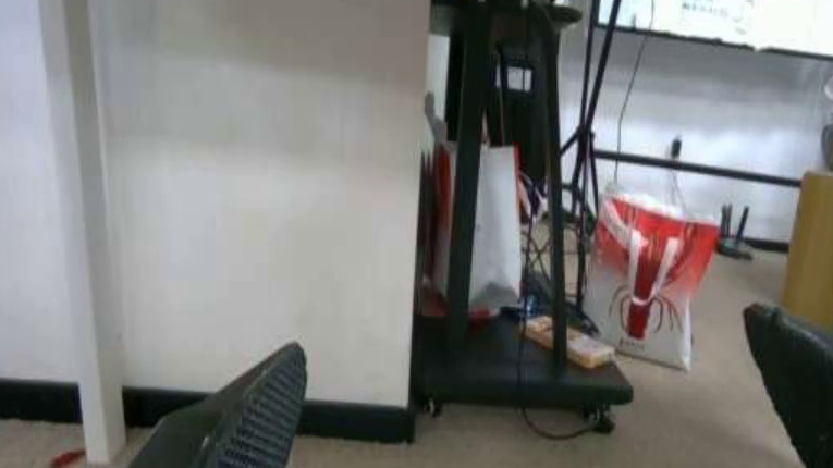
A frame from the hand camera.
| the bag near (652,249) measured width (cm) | 26.0 |
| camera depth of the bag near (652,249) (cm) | 129.9 |
